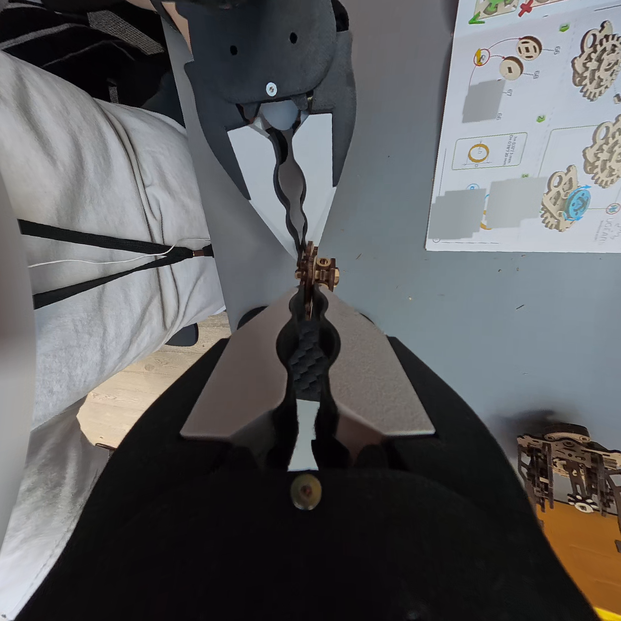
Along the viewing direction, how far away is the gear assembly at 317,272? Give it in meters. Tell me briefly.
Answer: The range from the camera to the gear assembly at 317,272 is 0.162 m.
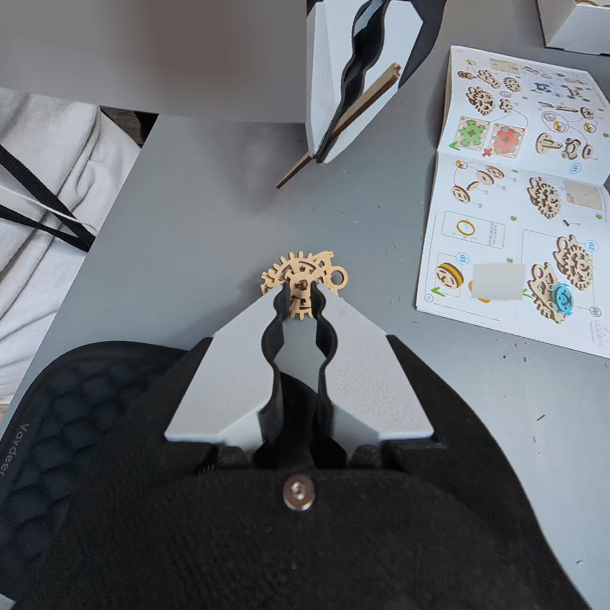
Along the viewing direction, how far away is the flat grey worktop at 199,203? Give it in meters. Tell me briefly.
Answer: The range from the camera to the flat grey worktop at 199,203 is 0.213 m.
